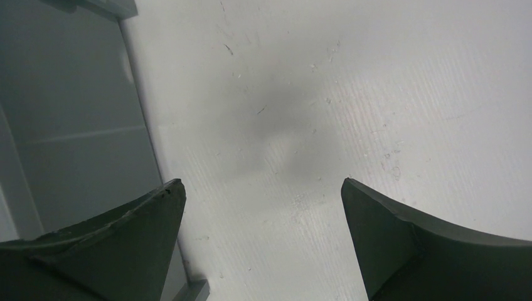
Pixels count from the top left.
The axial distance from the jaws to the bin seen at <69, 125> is 5 cm.
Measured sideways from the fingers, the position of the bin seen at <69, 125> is 14 cm to the left.
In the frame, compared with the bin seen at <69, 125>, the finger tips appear lower.
